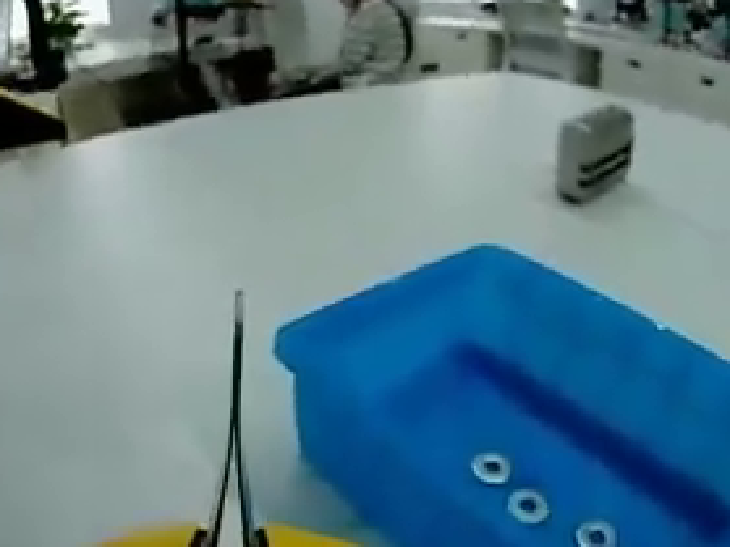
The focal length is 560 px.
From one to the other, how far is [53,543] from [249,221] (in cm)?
28.5

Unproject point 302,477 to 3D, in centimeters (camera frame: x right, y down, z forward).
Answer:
(-2.1, 7.6, 19.5)

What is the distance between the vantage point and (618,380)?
8.02 inches

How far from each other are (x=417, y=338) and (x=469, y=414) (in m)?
0.039

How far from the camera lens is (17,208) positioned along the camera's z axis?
1.425ft

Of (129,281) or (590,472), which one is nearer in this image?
(590,472)

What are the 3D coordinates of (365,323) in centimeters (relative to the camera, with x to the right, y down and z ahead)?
(0.0, 1.9, 20.9)

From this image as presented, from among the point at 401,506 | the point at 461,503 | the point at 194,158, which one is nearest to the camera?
the point at 461,503

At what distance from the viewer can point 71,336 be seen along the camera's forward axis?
0.264m

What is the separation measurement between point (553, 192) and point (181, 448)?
15.35 inches

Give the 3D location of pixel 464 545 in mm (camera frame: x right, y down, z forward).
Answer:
(30, 72, 136)

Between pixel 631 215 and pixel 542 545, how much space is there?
1.121 feet

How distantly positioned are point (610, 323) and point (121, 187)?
17.10 inches

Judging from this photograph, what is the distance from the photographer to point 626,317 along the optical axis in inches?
7.87

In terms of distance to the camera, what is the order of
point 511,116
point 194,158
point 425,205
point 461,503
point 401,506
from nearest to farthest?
point 461,503, point 401,506, point 425,205, point 194,158, point 511,116

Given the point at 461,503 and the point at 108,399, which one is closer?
the point at 461,503

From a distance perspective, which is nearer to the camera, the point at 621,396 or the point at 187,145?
the point at 621,396

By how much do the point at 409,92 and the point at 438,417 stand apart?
29.48 inches

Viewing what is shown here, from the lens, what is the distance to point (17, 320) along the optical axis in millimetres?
272

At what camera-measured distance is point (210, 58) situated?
2007 mm

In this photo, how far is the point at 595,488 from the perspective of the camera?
18.7 centimetres

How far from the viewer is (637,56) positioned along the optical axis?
2.292 m

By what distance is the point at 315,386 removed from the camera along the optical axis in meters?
0.175
